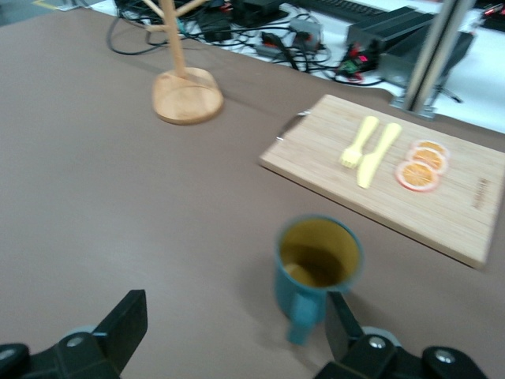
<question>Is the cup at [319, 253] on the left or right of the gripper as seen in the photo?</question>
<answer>Pretty sure it's right.</answer>
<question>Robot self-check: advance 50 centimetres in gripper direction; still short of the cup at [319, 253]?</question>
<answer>No</answer>
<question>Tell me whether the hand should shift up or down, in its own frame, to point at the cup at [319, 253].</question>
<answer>The gripper should go down.</answer>
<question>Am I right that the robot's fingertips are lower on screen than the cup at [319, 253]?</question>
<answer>Yes.</answer>
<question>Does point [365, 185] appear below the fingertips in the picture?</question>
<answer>No.</answer>
